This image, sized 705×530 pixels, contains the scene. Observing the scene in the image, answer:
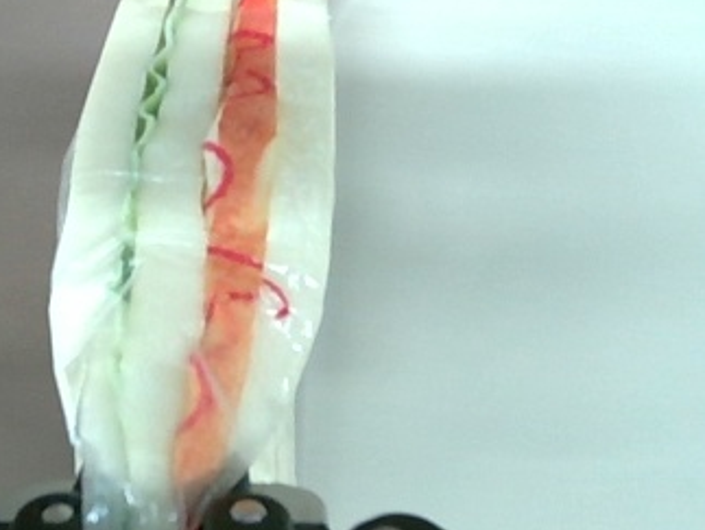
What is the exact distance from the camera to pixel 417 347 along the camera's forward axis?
1.034ft

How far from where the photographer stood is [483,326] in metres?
0.315

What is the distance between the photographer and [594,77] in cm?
28.5

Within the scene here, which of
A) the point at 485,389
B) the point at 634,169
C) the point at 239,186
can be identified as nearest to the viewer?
the point at 239,186

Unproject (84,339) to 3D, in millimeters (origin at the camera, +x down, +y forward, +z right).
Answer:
(11, 127, -41)

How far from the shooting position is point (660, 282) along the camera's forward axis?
315 millimetres

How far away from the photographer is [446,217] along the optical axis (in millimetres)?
298

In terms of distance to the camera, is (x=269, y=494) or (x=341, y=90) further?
(x=341, y=90)

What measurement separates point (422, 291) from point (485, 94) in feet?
0.237

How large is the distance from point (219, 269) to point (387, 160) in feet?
0.530

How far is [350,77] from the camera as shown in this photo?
0.276 m

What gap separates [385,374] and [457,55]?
117 millimetres

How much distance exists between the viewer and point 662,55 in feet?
0.934

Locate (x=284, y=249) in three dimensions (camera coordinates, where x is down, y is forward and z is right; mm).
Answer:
(-3, 137, -11)

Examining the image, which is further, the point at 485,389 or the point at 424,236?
the point at 485,389

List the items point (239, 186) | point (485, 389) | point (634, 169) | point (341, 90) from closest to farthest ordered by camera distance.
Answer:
1. point (239, 186)
2. point (341, 90)
3. point (634, 169)
4. point (485, 389)

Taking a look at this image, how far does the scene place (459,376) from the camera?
0.321 meters

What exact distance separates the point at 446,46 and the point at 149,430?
18.9cm

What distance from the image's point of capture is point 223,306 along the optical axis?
132mm

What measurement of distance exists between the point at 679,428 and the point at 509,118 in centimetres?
13.7

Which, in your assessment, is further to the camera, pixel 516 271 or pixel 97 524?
pixel 516 271

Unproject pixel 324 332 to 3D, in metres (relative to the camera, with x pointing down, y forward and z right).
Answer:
(0.024, 0.308, -0.011)

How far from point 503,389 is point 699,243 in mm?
85
